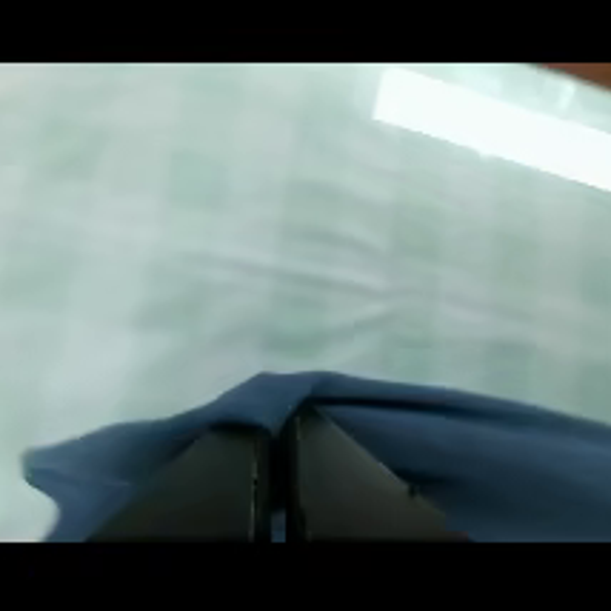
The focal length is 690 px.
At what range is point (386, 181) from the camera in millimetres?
463

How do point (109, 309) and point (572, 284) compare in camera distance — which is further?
point (572, 284)

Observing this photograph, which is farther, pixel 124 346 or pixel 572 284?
pixel 572 284

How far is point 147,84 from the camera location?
420 mm

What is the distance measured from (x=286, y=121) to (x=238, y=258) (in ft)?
0.330

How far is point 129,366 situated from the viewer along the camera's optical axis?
14.92 inches

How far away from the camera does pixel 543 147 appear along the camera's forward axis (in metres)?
0.515

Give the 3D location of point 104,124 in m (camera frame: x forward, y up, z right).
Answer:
(0.406, 0.108, -0.120)

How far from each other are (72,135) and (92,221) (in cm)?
5.3

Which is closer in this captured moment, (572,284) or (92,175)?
(92,175)

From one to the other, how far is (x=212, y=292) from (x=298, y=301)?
0.176ft

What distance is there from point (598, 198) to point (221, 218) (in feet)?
0.954

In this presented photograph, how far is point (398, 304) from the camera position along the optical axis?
44.6cm

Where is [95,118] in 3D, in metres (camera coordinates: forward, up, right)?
(0.405, 0.111, -0.124)

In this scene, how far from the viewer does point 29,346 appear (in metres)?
0.364

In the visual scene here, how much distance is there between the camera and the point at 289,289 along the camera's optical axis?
16.64 inches

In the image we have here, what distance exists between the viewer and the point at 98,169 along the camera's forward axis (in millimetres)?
398

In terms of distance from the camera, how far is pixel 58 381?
0.365m

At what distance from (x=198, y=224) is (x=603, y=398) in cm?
30.3

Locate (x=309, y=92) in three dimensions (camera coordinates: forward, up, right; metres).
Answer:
(0.458, 0.142, 0.003)

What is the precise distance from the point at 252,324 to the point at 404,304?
10.3 centimetres
